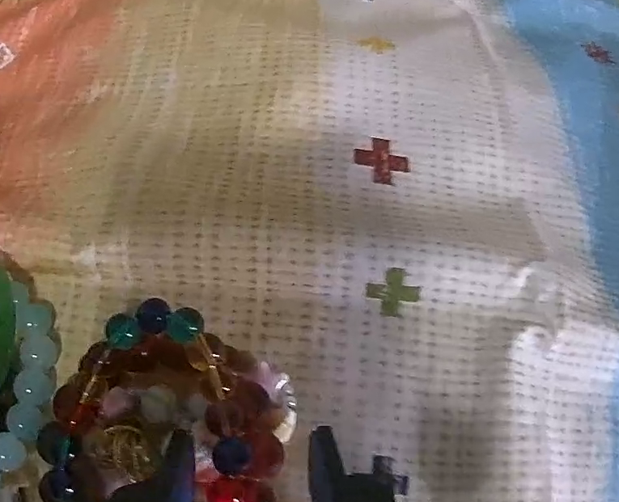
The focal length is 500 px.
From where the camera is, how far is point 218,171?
166 mm

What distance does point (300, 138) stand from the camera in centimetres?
17.5

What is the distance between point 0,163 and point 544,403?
211 mm

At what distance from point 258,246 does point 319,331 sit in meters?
0.031

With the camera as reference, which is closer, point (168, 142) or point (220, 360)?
point (220, 360)

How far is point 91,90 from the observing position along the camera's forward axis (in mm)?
186

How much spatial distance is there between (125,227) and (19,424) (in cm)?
6.9

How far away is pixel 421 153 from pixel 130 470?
0.470 ft

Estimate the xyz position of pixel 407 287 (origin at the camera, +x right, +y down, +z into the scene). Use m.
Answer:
(0.029, 0.010, 0.146)

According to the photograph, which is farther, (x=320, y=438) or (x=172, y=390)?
(x=172, y=390)

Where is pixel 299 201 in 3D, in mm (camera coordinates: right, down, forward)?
(-3, -16, 161)

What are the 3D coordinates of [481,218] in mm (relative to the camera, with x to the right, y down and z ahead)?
(60, -12, 166)

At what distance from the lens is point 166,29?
204mm

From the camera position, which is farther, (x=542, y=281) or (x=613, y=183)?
(x=613, y=183)

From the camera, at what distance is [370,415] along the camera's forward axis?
0.436 ft

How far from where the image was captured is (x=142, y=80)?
188 millimetres

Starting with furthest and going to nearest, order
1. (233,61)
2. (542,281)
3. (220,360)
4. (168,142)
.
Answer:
(233,61), (168,142), (542,281), (220,360)

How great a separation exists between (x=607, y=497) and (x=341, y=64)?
0.617ft

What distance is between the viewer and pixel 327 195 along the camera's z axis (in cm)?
16.5

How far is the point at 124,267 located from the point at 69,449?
57 mm

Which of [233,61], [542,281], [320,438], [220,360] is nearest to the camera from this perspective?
[320,438]

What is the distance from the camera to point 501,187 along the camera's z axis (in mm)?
175

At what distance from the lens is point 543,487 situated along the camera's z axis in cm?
12.3
